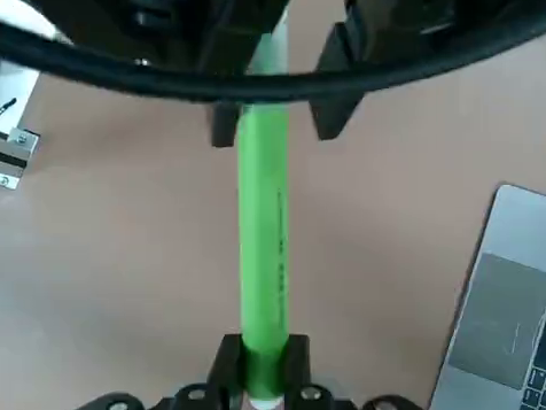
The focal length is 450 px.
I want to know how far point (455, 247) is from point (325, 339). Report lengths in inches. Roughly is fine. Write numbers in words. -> seven inches
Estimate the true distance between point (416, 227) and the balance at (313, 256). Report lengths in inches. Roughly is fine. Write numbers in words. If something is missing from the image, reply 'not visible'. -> not visible
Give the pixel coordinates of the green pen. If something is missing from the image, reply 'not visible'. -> (263, 219)
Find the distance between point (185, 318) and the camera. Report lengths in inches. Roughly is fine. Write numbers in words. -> twenty-one inches
